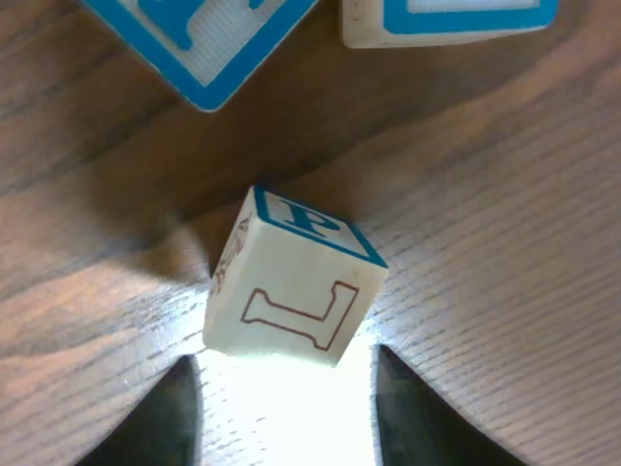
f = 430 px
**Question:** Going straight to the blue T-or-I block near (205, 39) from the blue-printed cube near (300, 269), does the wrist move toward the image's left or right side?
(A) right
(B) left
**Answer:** B

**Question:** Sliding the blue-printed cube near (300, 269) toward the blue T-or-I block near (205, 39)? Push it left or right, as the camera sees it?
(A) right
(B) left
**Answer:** B

